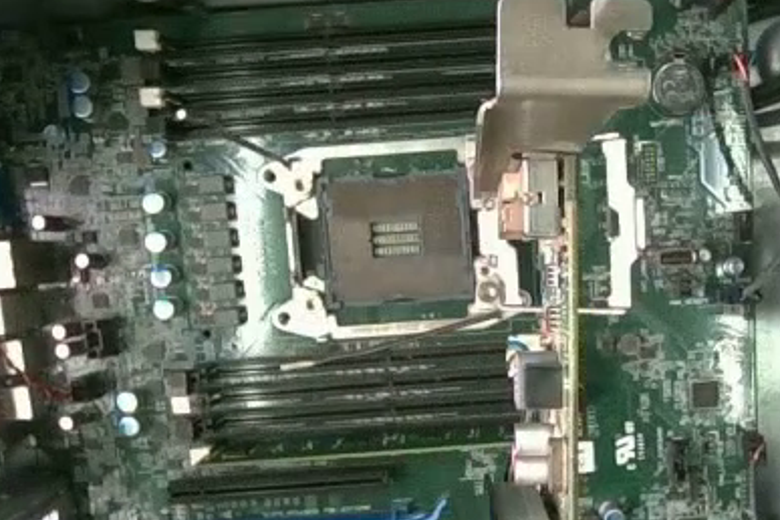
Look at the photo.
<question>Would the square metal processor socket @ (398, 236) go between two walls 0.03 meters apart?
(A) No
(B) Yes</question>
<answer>(A)</answer>
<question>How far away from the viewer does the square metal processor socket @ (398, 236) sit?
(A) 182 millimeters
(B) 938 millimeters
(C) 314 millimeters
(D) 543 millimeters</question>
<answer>(C)</answer>
